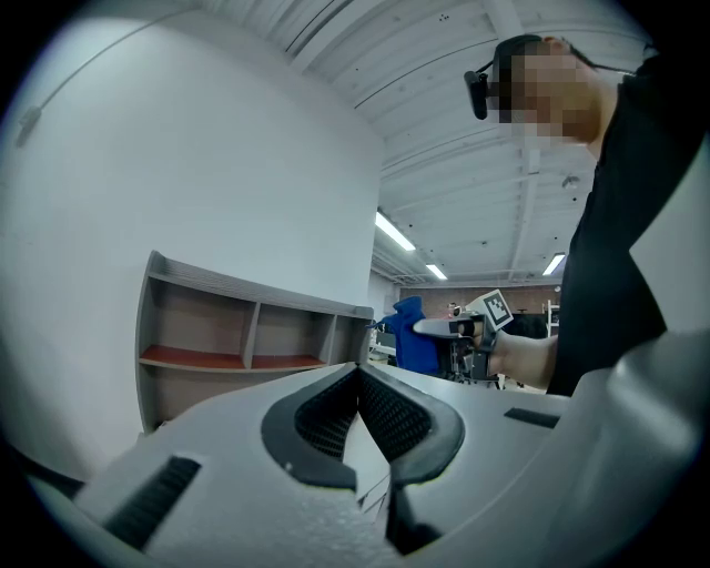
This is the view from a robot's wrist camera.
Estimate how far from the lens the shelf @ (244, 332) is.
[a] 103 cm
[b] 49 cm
b

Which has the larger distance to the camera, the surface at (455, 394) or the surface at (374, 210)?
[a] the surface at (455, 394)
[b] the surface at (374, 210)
b

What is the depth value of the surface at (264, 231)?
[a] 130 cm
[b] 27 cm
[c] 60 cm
c

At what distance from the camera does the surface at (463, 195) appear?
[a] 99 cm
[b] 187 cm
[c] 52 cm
b

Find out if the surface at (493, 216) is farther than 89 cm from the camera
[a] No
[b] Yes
b

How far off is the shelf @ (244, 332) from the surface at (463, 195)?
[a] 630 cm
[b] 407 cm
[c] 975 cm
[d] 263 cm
d

